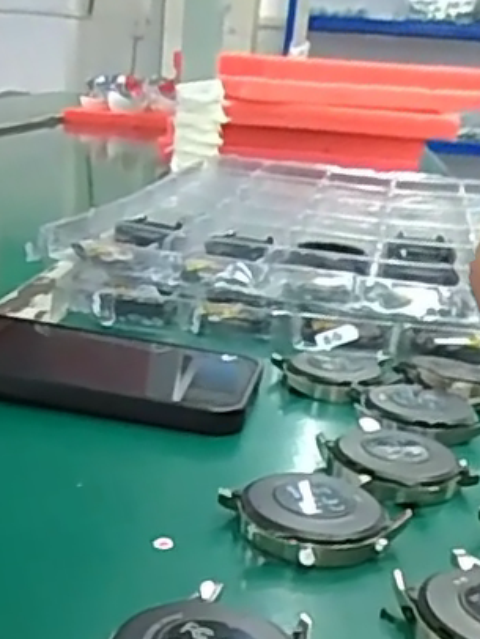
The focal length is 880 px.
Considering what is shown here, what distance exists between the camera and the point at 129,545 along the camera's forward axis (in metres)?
0.257

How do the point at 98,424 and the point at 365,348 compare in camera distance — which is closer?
the point at 98,424

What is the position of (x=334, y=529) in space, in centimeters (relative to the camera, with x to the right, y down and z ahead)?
(2.8, 6.2, 25.7)

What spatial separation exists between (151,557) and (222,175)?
23.07 inches

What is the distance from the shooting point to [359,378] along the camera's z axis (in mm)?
392

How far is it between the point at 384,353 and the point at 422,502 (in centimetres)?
14.5

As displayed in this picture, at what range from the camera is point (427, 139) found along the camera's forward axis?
1.205m

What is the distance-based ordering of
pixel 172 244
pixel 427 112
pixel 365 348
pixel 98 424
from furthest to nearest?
1. pixel 427 112
2. pixel 172 244
3. pixel 365 348
4. pixel 98 424

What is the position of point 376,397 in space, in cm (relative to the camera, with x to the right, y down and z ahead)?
(5.6, 3.3, 37.2)

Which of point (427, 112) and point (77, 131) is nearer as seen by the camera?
point (427, 112)

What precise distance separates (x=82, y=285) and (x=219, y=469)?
199 millimetres

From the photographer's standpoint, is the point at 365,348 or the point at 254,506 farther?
the point at 365,348

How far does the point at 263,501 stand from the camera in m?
0.268

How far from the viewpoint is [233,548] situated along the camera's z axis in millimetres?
260

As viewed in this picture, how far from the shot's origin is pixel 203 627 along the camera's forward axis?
0.655 feet

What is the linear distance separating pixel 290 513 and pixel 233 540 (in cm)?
2.0

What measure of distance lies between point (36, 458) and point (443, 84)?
1.040m

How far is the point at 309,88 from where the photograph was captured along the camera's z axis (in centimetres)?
116.1

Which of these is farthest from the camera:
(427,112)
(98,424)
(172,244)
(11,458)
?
(427,112)

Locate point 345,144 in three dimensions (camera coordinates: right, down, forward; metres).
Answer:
(0.131, -0.217, 1.186)

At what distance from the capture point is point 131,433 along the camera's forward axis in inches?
13.22

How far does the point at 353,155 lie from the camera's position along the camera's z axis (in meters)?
1.192
